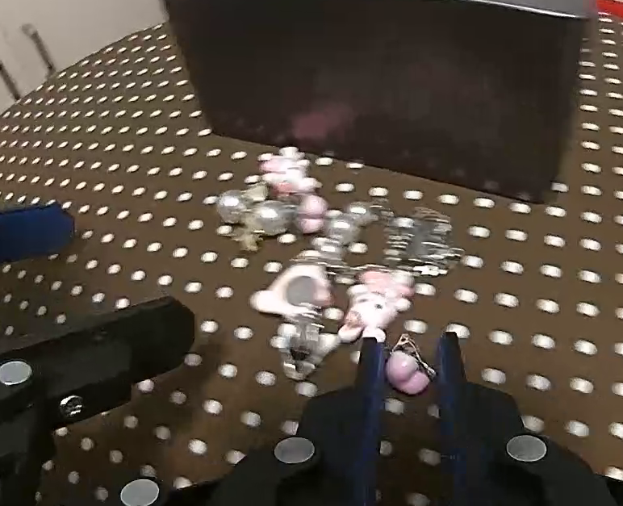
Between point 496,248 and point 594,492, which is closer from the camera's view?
point 594,492

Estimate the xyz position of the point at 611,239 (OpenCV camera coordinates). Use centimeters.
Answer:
(9.4, -0.4, 13.8)

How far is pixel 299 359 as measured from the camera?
136 millimetres

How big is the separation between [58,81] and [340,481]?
299mm

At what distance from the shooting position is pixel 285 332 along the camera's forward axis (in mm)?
137

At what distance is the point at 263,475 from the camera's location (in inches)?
2.98

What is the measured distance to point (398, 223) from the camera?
15.8 centimetres

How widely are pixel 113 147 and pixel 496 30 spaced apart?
17.6 centimetres

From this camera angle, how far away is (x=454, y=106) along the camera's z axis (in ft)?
0.45

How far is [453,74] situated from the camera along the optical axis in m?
0.13

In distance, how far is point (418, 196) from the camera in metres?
0.17

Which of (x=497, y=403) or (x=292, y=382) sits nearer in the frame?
(x=497, y=403)

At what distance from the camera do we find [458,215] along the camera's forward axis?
0.16 metres

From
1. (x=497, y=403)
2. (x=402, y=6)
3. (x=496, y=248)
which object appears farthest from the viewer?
(x=496, y=248)

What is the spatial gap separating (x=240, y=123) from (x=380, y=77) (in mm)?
69

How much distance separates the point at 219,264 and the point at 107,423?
0.06 m

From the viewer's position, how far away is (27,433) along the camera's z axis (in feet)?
0.24

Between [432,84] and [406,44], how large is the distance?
0.01 meters

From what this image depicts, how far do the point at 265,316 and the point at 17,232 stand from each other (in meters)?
0.09

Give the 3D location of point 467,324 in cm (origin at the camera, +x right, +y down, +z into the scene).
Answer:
(4.3, 2.0, 13.3)

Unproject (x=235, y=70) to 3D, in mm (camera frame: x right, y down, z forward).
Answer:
(-29, -64, 168)

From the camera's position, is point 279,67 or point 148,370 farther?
point 279,67

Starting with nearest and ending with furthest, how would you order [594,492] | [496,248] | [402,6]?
1. [594,492]
2. [402,6]
3. [496,248]
